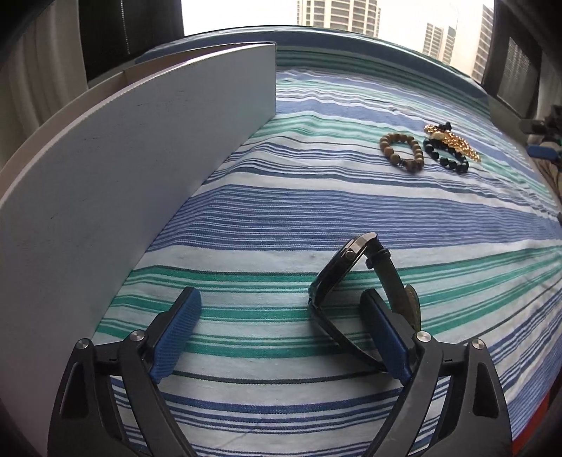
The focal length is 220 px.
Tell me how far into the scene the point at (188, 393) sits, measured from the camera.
approximately 8.3 centimeters
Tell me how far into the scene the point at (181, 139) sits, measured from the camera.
approximately 12.9 centimeters
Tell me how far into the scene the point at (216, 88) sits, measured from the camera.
approximately 13.6 centimeters
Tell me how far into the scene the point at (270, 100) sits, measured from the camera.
approximately 22.5 centimeters
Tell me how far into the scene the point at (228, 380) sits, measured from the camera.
approximately 9.0 centimeters
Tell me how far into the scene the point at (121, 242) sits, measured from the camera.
approximately 10.9 centimeters
